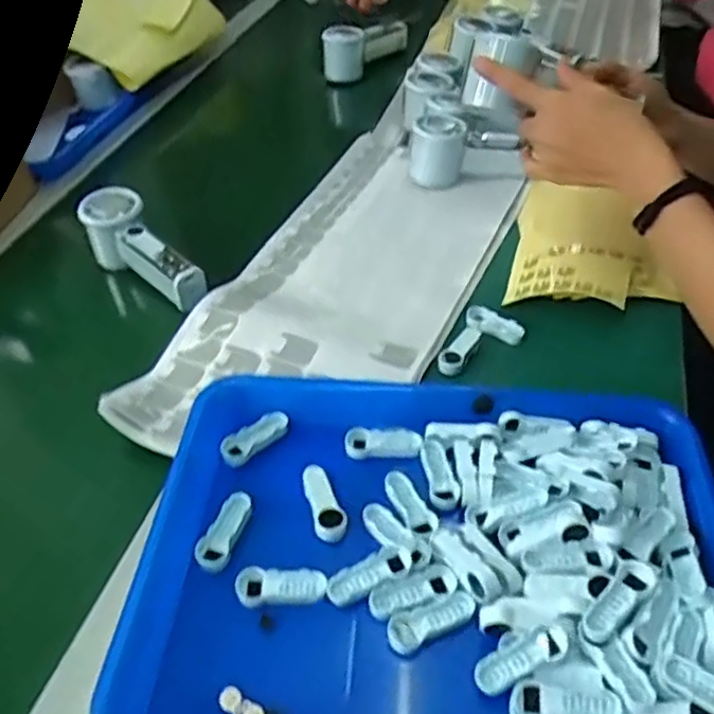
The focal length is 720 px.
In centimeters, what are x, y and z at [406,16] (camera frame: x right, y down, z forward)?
(7.7, -53.3, 111.8)

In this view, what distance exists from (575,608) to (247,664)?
6.97 inches

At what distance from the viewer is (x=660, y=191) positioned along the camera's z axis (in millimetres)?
525

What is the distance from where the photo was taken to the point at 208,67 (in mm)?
1029

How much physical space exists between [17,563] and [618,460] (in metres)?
0.565

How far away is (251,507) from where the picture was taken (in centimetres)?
44.5

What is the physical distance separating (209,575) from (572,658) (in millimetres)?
204

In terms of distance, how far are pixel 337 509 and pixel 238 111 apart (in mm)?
859

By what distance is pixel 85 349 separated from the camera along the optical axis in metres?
0.844

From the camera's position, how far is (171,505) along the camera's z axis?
441mm

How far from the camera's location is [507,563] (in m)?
0.405

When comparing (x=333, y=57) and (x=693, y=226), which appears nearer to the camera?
(x=693, y=226)

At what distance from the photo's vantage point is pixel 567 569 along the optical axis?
398 mm

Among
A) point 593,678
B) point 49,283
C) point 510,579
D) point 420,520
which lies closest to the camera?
point 593,678

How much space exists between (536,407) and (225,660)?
25.4 centimetres

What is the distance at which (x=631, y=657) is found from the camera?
0.361 metres

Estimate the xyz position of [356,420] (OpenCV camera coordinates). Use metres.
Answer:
(0.000, 0.043, 0.490)

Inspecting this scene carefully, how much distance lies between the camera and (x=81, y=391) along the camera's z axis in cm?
83.6

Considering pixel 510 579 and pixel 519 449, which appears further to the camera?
pixel 519 449

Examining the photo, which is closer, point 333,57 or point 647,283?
point 647,283

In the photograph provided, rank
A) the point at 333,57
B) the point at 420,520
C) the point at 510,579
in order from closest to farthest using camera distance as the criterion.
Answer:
the point at 510,579, the point at 420,520, the point at 333,57

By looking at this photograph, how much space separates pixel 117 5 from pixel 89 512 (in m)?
0.621

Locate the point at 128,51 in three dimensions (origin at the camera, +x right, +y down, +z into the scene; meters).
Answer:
(-0.282, -0.378, 0.883)
